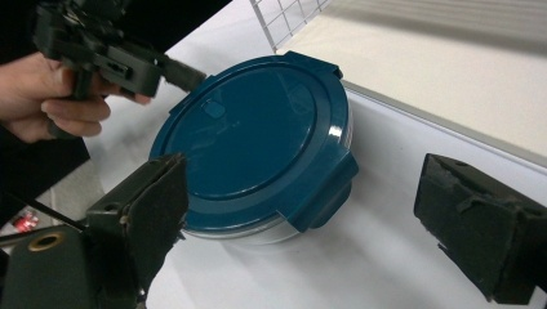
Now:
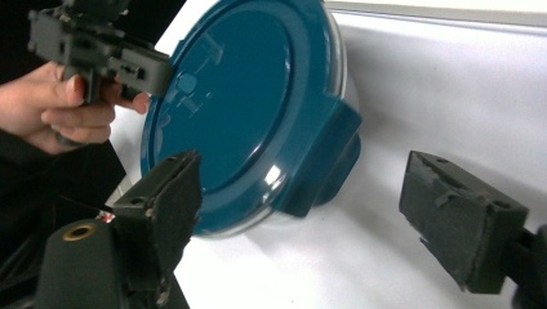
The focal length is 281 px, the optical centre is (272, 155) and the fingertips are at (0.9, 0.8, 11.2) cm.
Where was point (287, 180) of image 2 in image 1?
[296, 202]
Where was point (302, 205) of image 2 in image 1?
[304, 223]
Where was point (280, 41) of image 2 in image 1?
[306, 102]
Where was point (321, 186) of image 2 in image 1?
[319, 213]
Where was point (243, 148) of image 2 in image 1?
[261, 171]
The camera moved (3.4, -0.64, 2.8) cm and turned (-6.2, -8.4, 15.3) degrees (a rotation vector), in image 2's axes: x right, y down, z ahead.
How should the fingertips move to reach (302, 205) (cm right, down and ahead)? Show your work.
In image 1: (304, 223)
Lens distortion: small
Corrected for the turn = (304, 223) rotated by (6.2, 8.4, -15.3) degrees = (359, 177)
Shift in x = 359 − 302 = 57 px
Pixels from centre = 359 − 272 = 87 px
Depth = (focal length × move right − pixels from centre × move ahead) / shift = (281 × 3.4 − 87 × 2.8) / 57 = (955.4 − 243.6) / 57 = 711.8 / 57 = 12.5 cm
Right of the camera = (x − centre x) × depth / focal length = (302 − 272) × 12.5 / 281 = 1.3 cm
Down from the camera = (y − centre y) × depth / focal length = (205 − 155) × 12.5 / 281 = 2.2 cm
From the fingertips = (right, down, depth) − fingertips = (1.3, 2.2, 12.5) − (0.9, 0.8, 11.2) = (0.4, 1.4, 1.3) cm
Between the fingers? maybe
